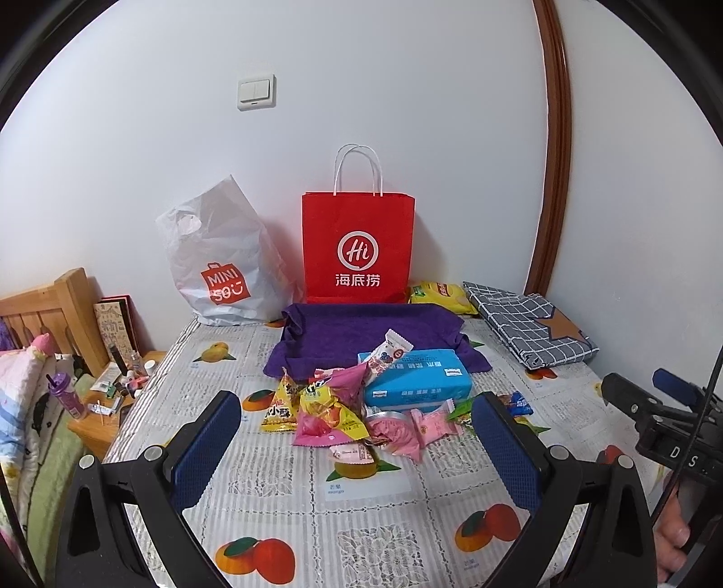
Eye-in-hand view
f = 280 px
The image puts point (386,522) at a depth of 22.9 centimetres.
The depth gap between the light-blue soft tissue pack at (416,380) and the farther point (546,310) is 27.5 centimetres.
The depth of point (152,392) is 37.0 centimetres.
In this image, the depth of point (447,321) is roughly 57.6 centimetres.
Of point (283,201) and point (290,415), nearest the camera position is point (290,415).
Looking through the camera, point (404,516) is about 23.4 centimetres away.
